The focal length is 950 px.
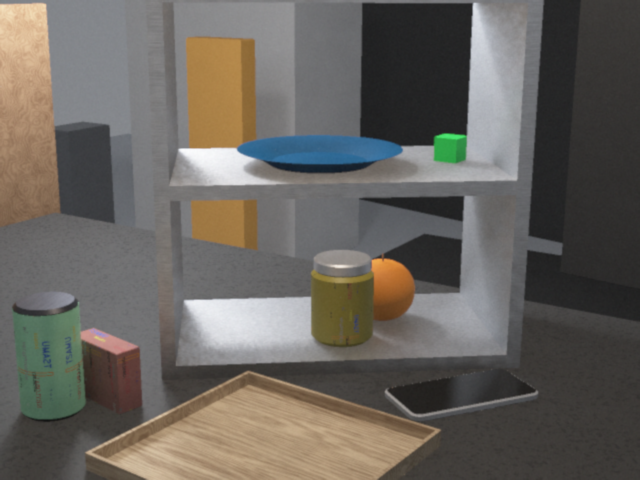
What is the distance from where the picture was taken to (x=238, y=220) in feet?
9.875

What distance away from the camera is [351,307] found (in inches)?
44.15

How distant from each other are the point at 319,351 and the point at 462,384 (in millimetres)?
175

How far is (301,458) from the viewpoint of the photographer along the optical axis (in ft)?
2.968

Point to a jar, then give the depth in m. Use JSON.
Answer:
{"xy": [342, 298], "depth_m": 1.117}

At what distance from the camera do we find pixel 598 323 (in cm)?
127.1

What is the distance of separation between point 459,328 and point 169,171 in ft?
1.384

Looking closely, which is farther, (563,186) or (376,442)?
(563,186)

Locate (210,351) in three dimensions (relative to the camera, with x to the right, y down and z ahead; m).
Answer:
(-0.129, 0.132, 1.125)

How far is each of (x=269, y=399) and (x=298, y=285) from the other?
405 mm

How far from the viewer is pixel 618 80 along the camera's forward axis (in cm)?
105.9

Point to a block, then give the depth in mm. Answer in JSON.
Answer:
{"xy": [450, 148], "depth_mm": 1157}

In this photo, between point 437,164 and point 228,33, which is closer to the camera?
point 437,164

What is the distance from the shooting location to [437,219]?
4.708m

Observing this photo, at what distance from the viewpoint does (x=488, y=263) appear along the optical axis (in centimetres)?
118.9

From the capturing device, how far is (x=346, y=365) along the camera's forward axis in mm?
1104

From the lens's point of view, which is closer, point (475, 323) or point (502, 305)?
point (502, 305)

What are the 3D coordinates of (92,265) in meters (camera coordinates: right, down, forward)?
(-0.361, 0.041, 1.514)

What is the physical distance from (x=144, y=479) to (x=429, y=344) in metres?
0.430
